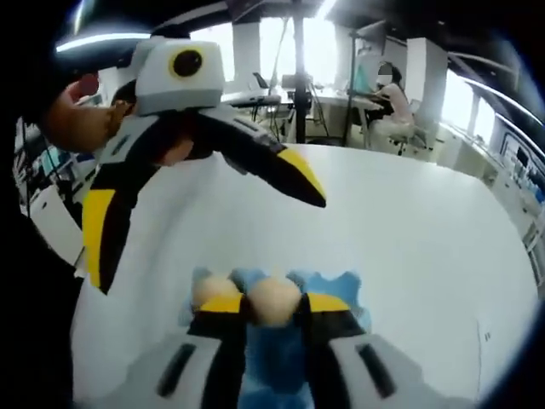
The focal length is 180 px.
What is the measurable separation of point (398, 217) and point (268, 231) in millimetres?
199

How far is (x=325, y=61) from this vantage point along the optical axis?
235.0 centimetres

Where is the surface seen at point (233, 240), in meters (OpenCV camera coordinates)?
(-0.049, 0.037, 0.205)

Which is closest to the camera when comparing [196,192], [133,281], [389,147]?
[133,281]

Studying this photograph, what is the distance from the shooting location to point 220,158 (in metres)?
0.38

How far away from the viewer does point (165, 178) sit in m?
0.33

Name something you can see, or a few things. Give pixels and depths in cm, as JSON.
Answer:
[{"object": "blue tray", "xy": [329, 285], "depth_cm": 14.1}]

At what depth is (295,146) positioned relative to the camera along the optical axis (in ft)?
1.36

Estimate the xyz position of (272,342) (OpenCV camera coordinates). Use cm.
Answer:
(-0.2, 9.8, 10.5)

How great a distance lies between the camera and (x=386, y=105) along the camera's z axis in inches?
58.03

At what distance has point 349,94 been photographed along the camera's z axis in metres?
1.22

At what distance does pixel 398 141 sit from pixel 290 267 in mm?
1977

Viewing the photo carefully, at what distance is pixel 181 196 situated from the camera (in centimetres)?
27.5

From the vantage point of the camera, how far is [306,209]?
0.804 feet

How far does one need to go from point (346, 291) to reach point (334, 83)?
3.60 metres

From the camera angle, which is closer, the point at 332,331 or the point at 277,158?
the point at 332,331

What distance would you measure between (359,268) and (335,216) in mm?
84

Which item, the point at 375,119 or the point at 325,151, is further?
the point at 375,119
